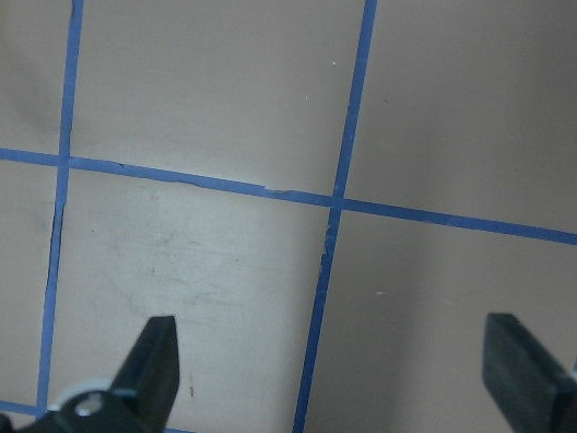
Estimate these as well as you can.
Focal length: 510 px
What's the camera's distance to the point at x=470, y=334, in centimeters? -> Somewhere near 45.6 cm.
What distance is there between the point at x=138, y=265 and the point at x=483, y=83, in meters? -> roughly 0.334 m
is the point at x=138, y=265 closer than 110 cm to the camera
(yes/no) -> yes
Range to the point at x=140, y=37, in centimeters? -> Depth: 42.3 cm.
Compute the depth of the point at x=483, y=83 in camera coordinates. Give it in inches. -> The depth is 16.5 in.
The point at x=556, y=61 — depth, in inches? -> Somewhere near 16.3 in.
